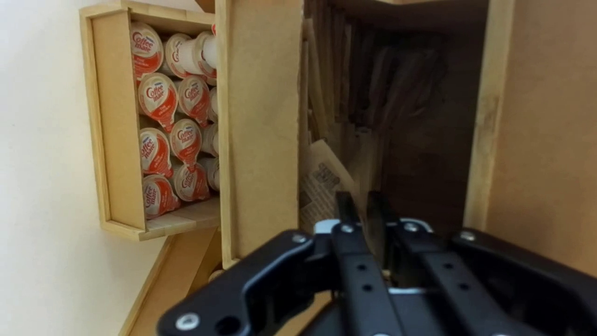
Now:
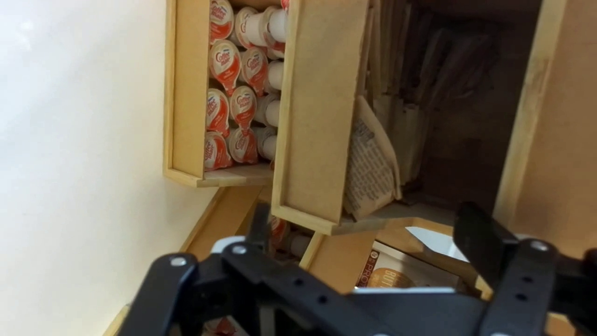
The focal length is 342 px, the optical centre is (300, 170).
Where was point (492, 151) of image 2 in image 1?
[450, 165]
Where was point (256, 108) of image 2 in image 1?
[202, 140]
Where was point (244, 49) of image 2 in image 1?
[180, 79]
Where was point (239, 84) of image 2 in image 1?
[178, 117]
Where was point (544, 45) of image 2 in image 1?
[493, 82]
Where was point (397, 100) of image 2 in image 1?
[348, 126]
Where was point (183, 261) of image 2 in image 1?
on the gripper
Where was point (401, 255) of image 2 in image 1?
hidden
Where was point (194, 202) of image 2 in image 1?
[144, 250]
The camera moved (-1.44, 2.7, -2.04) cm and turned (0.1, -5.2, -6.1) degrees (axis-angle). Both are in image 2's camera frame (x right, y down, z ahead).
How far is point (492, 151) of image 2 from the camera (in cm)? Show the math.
In image 1: (450, 165)
Lens distortion: small
Without the rotation = (450, 165) rotated by (-0.1, 5.2, 6.1) degrees = (488, 184)
Shift in y = 184 - 151 = 33 px
Pixels from centre = 184 - 170 = 14 px
Depth = (focal length * move down - pixels from centre * move ahead) / shift = (342 * 2.7 - 14 * (-2.04)) / 33 = (923.4 - (-28.56)) / 33 = 951.96 / 33 = 28.8 cm
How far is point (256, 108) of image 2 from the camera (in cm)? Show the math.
In image 1: (202, 140)
Lens distortion: small
Without the rotation = (202, 140) rotated by (-0.1, 5.2, 6.1) degrees = (238, 133)
Shift in y = 133 - 108 = 25 px
Pixels from centre = 133 - 170 = -37 px
Depth = (focal length * move down - pixels from centre * move ahead) / shift = (342 * 2.7 - (-37) * (-2.04)) / 25 = (923.4 - 75.48) / 25 = 847.92 / 25 = 33.9 cm
